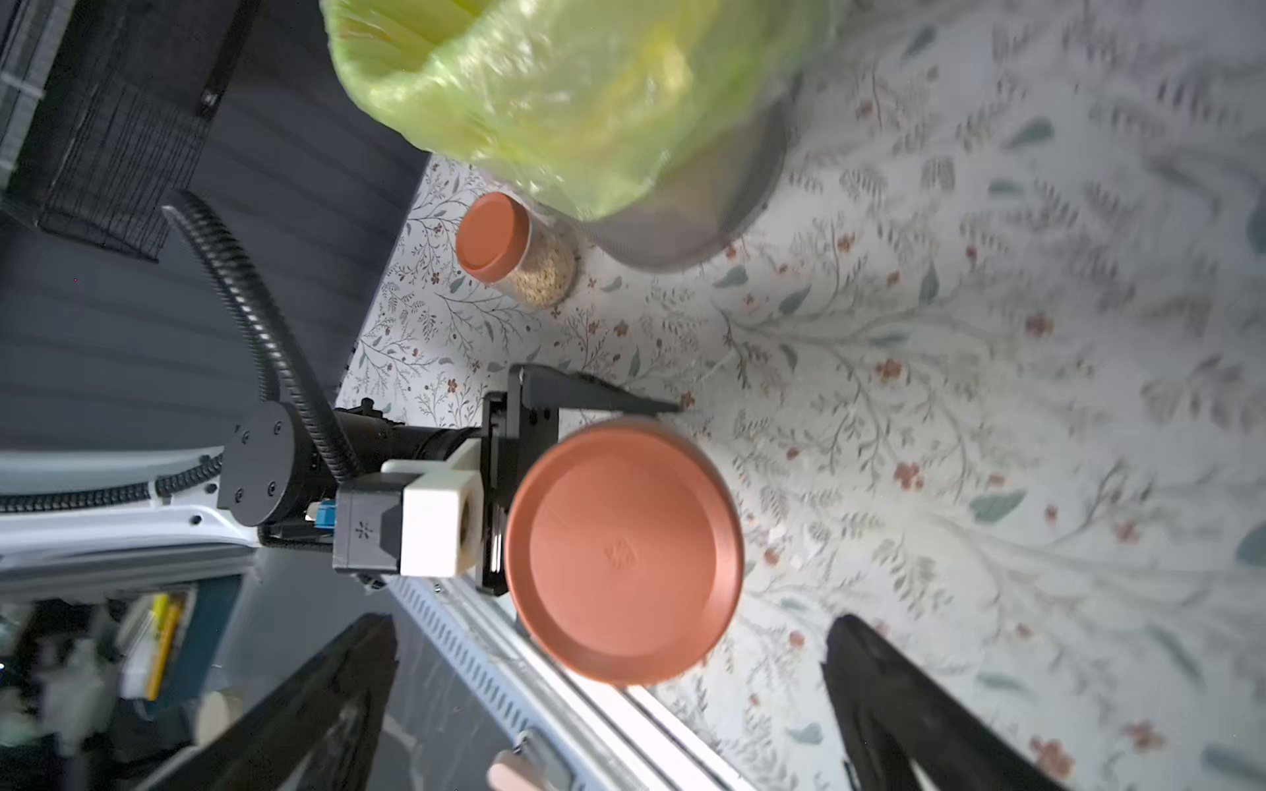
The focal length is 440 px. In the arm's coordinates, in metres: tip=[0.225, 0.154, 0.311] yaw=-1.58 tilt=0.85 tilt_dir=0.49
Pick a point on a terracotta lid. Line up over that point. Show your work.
Terracotta lid: at (622, 531)
Where the gripper would land: (702, 598)
Error right in the picture: about -0.023 m
Error up in the picture: about 0.020 m
Picture right, in the arm's axes = (cos(yaw), sin(yaw)) = (cos(-1.58), sin(-1.58)) = (-0.009, -1.000)
Picture up, in the arm's axes = (-sin(yaw), cos(yaw)) = (1.000, -0.009)
Move = error right * picture right + error up * picture up = -0.023 * (-0.009, -1.000) + 0.020 * (1.000, -0.009) = (0.020, 0.023) m
New position = tip + move = (0.225, 0.154) + (0.020, 0.023) = (0.245, 0.177) m
Distance to move = sqrt(0.020^2 + 0.023^2) = 0.030 m
Lined up already (within 0.02 m)? 0.030 >= 0.02, so no
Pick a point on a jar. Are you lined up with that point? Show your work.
Jar: at (512, 251)
Where the gripper would land: (702, 598)
Error right in the picture: about -0.220 m
Error up in the picture: about 0.253 m
Picture right, in the arm's axes = (cos(yaw), sin(yaw)) = (cos(-1.58), sin(-1.58)) = (-0.009, -1.000)
Picture up, in the arm's axes = (-sin(yaw), cos(yaw)) = (1.000, -0.009)
Move = error right * picture right + error up * picture up = -0.220 * (-0.009, -1.000) + 0.253 * (1.000, -0.009) = (0.255, 0.218) m
New position = tip + move = (0.225, 0.154) + (0.255, 0.218) = (0.480, 0.372) m
Distance to move = sqrt(0.255^2 + 0.218^2) = 0.335 m
Lined up (within 0.02 m)? 0.335 >= 0.02, so no
